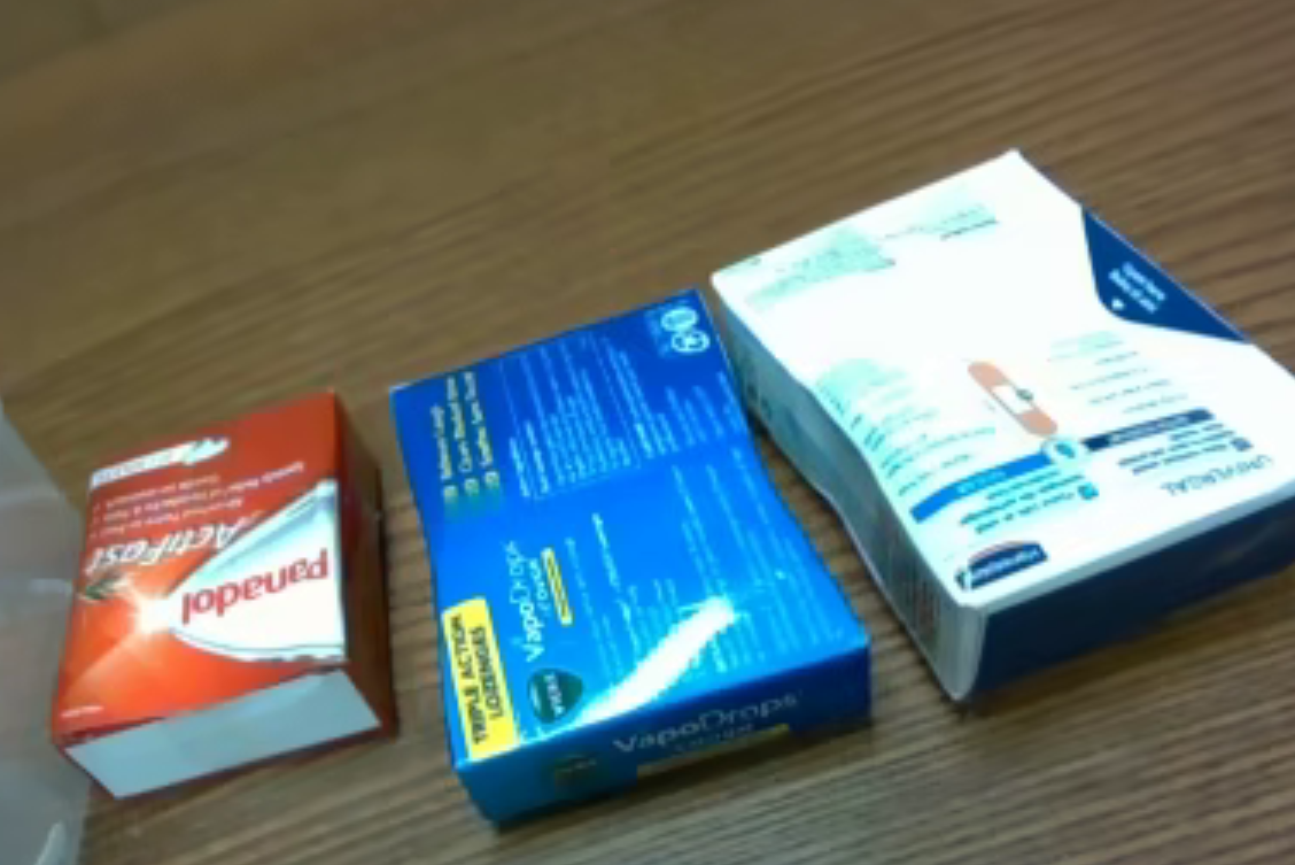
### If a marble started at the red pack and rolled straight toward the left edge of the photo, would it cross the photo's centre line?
No.

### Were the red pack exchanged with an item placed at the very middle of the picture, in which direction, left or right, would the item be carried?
Left.

